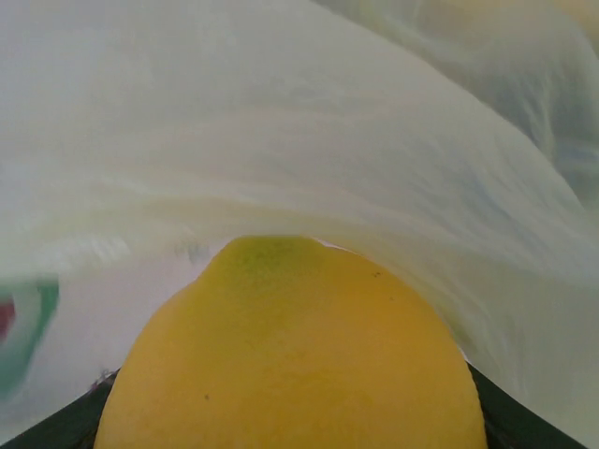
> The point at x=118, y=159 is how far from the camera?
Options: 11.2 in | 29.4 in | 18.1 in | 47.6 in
11.2 in
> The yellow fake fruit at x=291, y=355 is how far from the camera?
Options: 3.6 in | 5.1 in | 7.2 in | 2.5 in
2.5 in
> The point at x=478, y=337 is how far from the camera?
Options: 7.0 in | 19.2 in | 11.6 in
7.0 in
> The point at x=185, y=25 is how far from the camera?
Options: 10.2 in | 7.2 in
10.2 in
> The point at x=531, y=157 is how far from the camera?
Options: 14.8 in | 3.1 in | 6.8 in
6.8 in
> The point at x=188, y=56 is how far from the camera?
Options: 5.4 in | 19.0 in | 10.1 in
10.1 in
